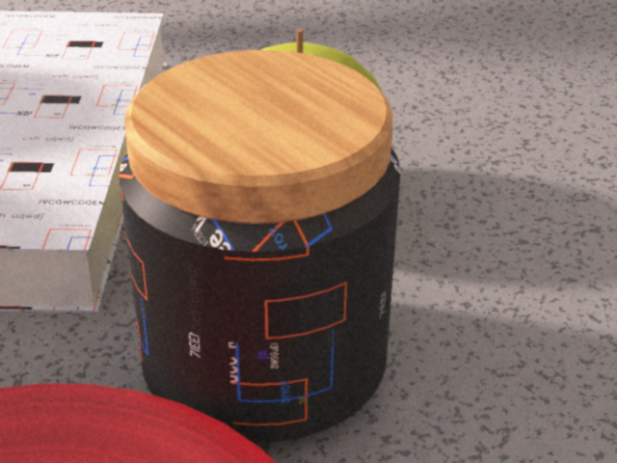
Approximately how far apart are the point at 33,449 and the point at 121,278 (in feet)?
0.312

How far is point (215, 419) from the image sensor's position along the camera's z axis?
0.995 ft

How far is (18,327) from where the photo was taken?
0.356 m

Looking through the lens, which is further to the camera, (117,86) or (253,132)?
(117,86)

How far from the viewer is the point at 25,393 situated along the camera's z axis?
0.305 meters

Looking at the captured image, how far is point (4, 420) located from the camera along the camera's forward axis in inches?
11.82

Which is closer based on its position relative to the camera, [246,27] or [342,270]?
[342,270]

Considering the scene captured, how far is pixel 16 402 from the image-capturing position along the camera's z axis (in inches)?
11.95

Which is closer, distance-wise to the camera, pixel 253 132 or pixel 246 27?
pixel 253 132

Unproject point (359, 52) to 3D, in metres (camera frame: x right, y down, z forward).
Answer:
(0.027, -0.094, 0.533)

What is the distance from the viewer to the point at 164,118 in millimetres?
279

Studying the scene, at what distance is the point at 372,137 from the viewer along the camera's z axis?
27.2 centimetres

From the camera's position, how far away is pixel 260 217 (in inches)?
10.29

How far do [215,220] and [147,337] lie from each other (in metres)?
0.059

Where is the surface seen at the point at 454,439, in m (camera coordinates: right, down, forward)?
(0.045, 0.065, 0.316)

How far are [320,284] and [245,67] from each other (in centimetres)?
7.3

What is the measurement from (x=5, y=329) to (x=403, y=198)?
16.8cm
